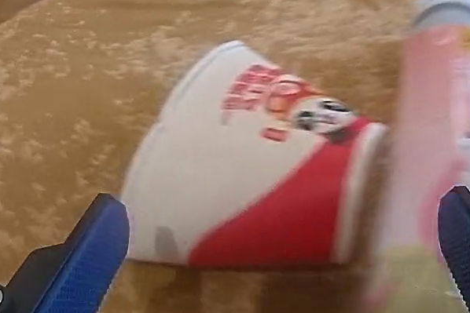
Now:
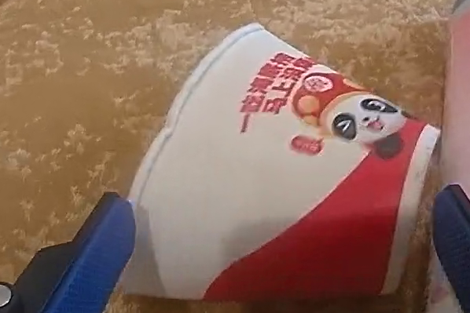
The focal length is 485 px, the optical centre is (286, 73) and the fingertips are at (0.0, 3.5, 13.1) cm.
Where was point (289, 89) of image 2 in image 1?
[263, 92]
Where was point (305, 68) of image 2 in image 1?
[277, 77]
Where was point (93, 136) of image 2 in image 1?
[96, 130]
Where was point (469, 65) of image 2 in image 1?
[417, 77]
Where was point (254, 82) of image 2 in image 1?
[233, 87]
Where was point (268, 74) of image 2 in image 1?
[245, 80]
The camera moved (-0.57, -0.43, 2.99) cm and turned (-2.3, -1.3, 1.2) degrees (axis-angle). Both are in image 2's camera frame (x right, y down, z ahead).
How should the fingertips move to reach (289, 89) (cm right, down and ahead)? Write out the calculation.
Same point in image 1: (263, 92)
Lens distortion: small
With the camera's turn undone = (263, 92) rotated by (2.3, 1.3, -1.2) degrees = (274, 73)
Shift in y = 73 - 89 = -16 px
Pixels from centre = 73 - 73 = 0 px
Depth = (focal length * move down - pixels from centre * move ahead) / shift = (485 * (-0.43) - 0 * 2.99) / (-16) = (-208.55 - 0) / (-16) = -208.55 / (-16) = 13.0 cm
Right of the camera = (x - centre x) * depth / focal length = (289 - 286) * 13.0 / 485 = 0.1 cm
Down from the camera = (y - centre y) * depth / focal length = (89 - 73) * 13.0 / 485 = 0.4 cm
Offset = (right, down, depth) - fingertips = (0.1, 0.4, 13.0) - (0.0, 3.5, 13.1) = (0.1, -3.1, -0.1) cm
If I closed now, would that point be between the fingertips? no
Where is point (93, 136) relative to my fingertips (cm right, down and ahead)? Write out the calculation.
Same point in image 1: (96, 130)
Lens distortion: large, but it has little effect on this depth
With the camera's turn undone = (96, 130) rotated by (2.3, 1.3, -1.2) degrees = (110, 114)
Shift in y = 114 - 136 = -22 px
Pixels from centre = 114 - 73 = 41 px
Depth = (focal length * move down - pixels from centre * move ahead) / shift = (485 * (-0.43) - 41 * 2.99) / (-22) = (-208.55 - 122.59) / (-22) = -331.14 / (-22) = 15.1 cm
Right of the camera: about -6.4 cm
Down from the camera: about 2.1 cm
Offset = (right, down, depth) - fingertips = (-6.4, 2.1, 15.1) - (0.0, 3.5, 13.1) = (-6.4, -1.4, 2.0) cm
If I closed now, would that point be between the fingertips? no
